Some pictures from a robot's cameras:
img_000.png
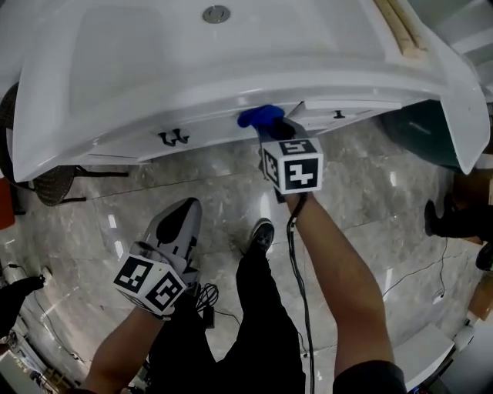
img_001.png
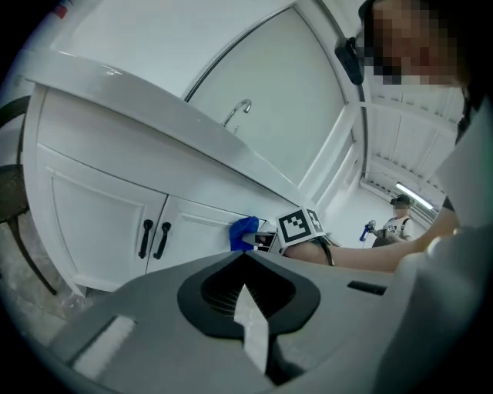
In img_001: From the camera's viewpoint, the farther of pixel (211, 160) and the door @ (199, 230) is the door @ (199, 230).
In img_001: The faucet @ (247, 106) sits 44.7 cm from the camera.
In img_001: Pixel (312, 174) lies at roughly 154.2 cm from the camera.
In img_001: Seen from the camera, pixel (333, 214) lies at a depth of 251.7 cm.
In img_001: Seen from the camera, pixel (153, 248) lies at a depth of 22.0 cm.
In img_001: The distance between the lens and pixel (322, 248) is 18.7 cm.
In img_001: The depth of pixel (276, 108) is 86.1 cm.
